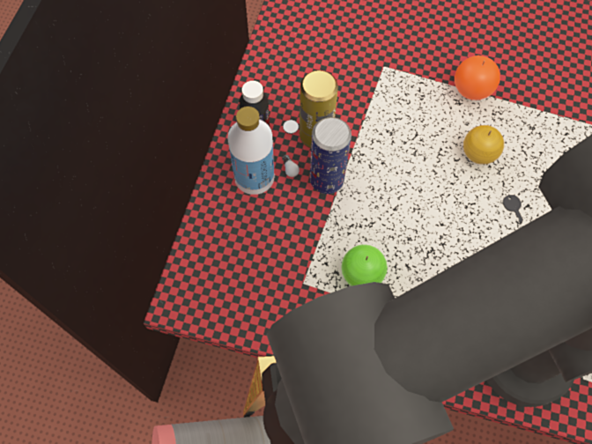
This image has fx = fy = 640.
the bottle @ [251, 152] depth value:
862 mm
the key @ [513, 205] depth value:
959 mm
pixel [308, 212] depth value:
956 mm
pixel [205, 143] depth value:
1553 mm
